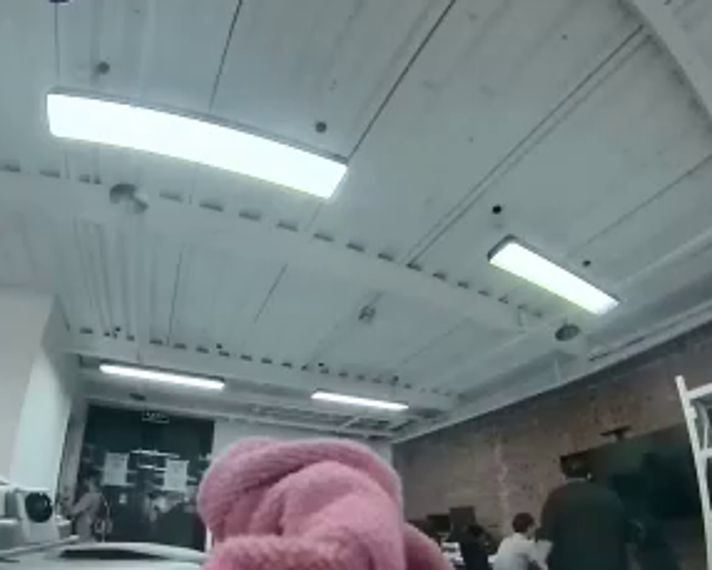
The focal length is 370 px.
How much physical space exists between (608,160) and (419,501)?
5357mm

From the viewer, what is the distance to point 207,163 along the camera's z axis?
1.626 metres

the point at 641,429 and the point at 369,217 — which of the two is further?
the point at 641,429

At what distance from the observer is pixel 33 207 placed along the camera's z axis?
1936mm

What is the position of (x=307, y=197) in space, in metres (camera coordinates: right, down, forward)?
(-0.298, -0.553, 2.411)

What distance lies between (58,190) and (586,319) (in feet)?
15.172

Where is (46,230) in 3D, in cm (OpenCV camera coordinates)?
(-224.8, -53.6, 233.4)

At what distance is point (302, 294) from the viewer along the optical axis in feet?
10.753

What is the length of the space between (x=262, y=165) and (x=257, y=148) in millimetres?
93

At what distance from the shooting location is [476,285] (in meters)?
3.218

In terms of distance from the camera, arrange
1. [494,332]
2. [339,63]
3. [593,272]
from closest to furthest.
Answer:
[339,63] → [593,272] → [494,332]

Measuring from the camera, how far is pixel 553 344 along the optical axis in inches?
149.05

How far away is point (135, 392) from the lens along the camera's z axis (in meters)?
4.546

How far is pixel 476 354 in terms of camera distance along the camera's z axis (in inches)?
169.12

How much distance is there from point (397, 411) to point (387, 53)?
463.7cm

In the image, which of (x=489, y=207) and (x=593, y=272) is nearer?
(x=489, y=207)

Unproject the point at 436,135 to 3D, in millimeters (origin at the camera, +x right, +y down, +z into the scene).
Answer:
(442, -826, 2097)

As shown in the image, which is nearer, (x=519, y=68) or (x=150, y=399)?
(x=519, y=68)

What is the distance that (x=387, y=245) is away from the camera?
2.813 m

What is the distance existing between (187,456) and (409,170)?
185.66 inches

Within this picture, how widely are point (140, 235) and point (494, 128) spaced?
236.8cm

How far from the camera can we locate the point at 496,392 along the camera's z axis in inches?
198.85

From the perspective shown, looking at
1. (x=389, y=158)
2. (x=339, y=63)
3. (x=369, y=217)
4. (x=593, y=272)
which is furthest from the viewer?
(x=593, y=272)
